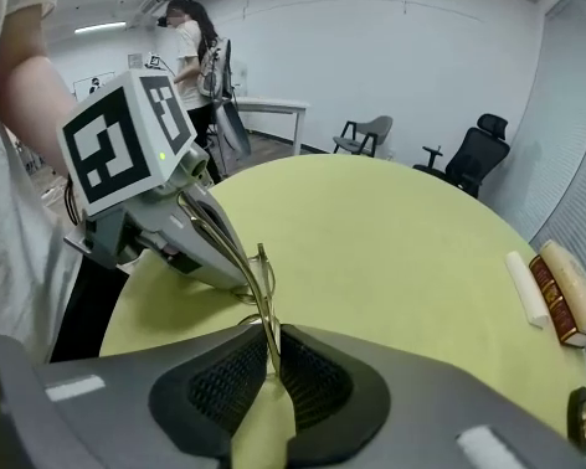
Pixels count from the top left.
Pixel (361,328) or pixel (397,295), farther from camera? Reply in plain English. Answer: It's pixel (397,295).
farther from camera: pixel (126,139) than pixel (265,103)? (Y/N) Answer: N.
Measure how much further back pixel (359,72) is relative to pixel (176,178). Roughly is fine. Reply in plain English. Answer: I'd say 164 cm.
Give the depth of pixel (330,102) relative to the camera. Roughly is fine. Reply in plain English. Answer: I'd estimate 217 cm.
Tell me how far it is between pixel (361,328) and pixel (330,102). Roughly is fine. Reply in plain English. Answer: That's roughly 275 cm.
